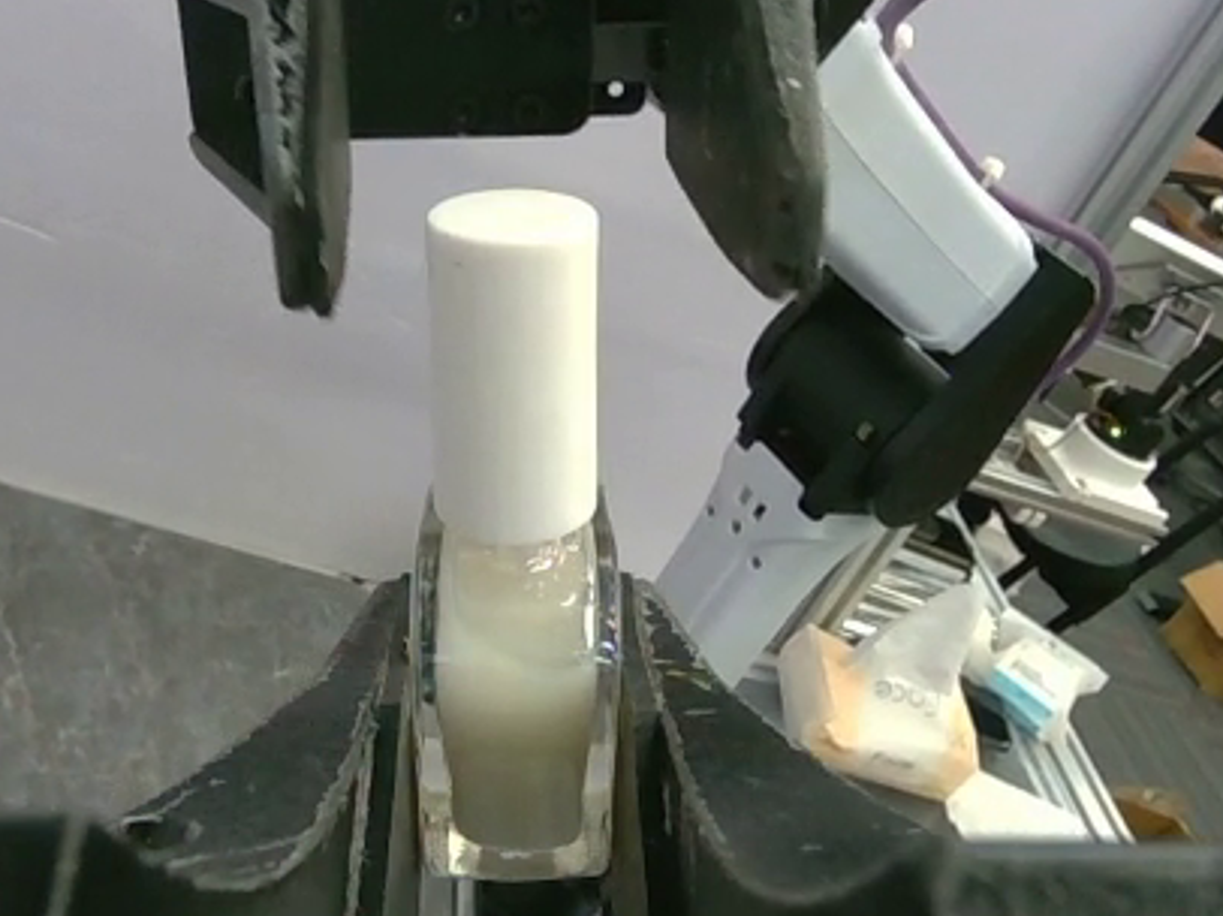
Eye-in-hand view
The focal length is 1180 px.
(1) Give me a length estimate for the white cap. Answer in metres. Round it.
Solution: 0.03 m
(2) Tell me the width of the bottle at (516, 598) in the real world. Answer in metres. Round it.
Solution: 0.02 m
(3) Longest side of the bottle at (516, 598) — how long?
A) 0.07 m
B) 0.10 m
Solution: A
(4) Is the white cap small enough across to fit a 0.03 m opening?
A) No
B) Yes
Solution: B
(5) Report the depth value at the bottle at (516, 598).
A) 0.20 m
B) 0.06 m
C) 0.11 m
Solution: C
